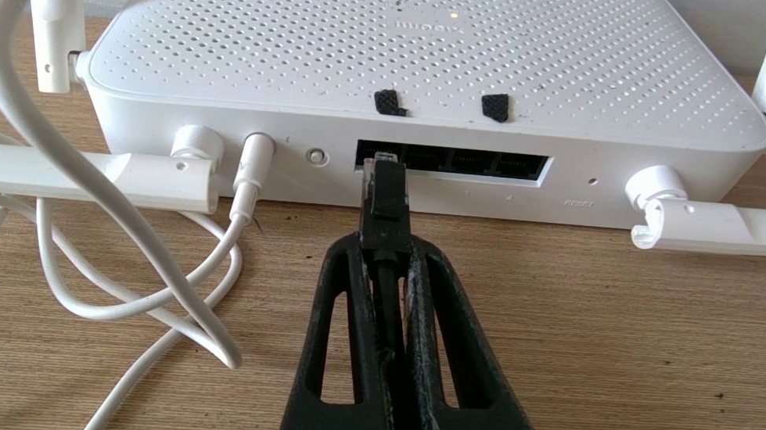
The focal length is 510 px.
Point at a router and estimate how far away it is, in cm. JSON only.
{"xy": [425, 55], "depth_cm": 16.3}
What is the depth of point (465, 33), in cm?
17.2
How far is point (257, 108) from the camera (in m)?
0.14
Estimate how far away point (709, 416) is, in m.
0.13
